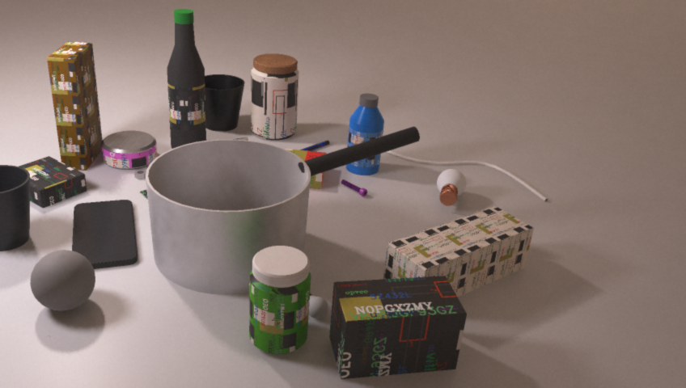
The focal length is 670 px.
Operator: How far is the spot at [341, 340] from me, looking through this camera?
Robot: 0.669 metres
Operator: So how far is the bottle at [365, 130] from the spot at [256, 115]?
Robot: 0.229 metres
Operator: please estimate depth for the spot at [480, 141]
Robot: 1.264 metres
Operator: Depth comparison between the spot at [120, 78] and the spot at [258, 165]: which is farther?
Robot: The spot at [120, 78]
